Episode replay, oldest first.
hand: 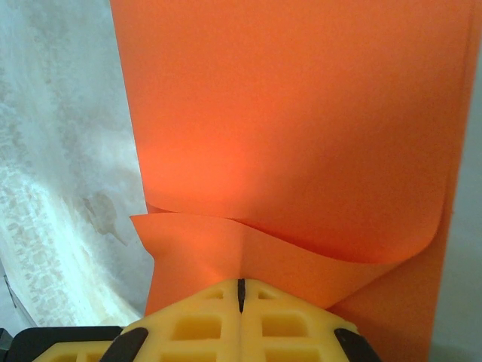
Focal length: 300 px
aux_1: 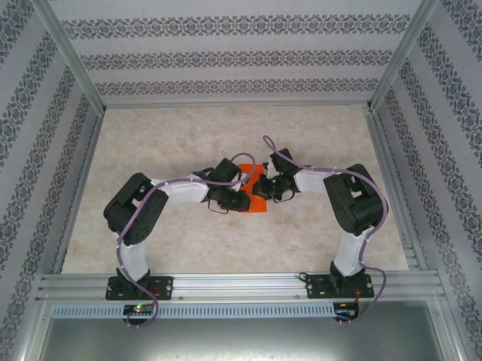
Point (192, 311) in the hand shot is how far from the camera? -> The depth is 71 mm.
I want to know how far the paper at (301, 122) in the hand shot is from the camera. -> Maybe 65 mm.
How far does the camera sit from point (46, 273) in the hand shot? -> It's about 307 mm away.
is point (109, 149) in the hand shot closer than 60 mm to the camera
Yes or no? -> No
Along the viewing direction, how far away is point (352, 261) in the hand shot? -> 66 mm, roughly.
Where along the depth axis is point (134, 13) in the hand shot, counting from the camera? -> Somewhere near 93 mm.
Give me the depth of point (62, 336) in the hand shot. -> 117 mm.
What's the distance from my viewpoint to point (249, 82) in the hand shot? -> It's about 72 mm away.
